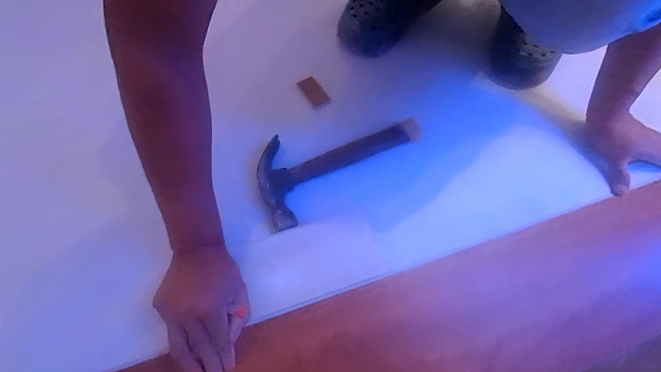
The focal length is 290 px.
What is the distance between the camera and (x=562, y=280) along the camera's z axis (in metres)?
0.440

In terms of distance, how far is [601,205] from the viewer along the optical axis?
479 mm

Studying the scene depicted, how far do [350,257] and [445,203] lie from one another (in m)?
0.181

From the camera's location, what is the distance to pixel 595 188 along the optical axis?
0.489 metres

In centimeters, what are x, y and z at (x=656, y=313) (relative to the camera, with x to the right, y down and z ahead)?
(45.1, 17.7, 40.3)

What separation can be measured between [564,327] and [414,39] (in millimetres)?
588

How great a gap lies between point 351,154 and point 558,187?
35.7 centimetres

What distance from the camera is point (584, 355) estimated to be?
0.378m

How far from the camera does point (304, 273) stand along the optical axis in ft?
1.330

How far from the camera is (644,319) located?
399 mm

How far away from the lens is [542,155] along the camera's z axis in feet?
1.695

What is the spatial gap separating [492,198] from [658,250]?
0.252 metres

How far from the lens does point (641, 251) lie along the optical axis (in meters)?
0.448

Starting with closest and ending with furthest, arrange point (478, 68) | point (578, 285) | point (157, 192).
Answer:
point (157, 192) → point (578, 285) → point (478, 68)

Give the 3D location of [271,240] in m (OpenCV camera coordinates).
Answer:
(-0.085, 0.079, 0.419)

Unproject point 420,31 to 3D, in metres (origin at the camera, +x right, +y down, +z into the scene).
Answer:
(0.200, -0.343, 0.647)

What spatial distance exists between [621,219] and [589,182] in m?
0.072

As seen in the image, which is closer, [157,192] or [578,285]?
[157,192]

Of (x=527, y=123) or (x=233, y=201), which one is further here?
(x=527, y=123)

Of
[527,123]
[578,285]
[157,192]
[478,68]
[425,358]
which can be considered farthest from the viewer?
[478,68]

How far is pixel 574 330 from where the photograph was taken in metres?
0.399

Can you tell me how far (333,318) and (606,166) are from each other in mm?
529

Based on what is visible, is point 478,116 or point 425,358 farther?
point 478,116
